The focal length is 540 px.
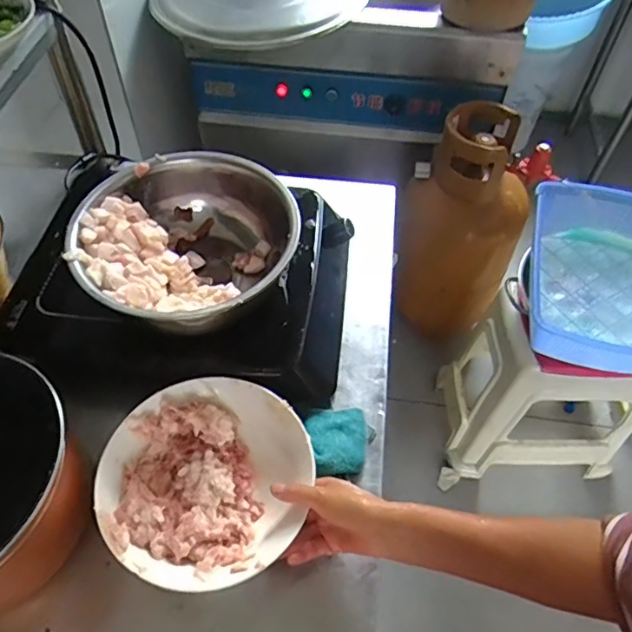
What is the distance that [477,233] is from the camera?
4.500 ft

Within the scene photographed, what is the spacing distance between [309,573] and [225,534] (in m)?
0.097

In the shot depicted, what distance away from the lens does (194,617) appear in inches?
20.54

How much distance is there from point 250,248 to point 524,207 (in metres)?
0.844

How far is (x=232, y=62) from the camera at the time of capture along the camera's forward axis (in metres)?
1.343

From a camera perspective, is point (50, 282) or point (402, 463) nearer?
point (50, 282)

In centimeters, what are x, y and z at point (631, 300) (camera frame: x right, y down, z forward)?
(60.7, -2.9, 104.2)

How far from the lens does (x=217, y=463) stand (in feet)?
1.906

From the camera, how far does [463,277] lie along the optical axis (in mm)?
1504

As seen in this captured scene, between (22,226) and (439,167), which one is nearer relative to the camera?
(22,226)

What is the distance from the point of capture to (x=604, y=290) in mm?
1063

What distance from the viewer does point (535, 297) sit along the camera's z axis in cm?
104.7

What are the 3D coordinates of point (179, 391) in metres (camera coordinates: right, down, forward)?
(-0.153, 0.085, 0.606)

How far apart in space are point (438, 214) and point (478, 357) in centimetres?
45.2

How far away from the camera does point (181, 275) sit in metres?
0.640

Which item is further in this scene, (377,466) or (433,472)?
(433,472)

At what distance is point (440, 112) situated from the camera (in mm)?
1337

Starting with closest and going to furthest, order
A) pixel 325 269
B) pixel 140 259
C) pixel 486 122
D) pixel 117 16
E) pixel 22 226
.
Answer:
pixel 140 259, pixel 325 269, pixel 22 226, pixel 486 122, pixel 117 16

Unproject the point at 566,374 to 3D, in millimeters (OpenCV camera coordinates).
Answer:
(486, 114, 1051)

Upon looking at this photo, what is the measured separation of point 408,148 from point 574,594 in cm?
120.1

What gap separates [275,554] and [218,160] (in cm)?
44.5

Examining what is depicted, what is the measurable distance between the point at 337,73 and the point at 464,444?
0.982m

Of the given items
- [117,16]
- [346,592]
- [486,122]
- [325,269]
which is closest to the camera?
[346,592]
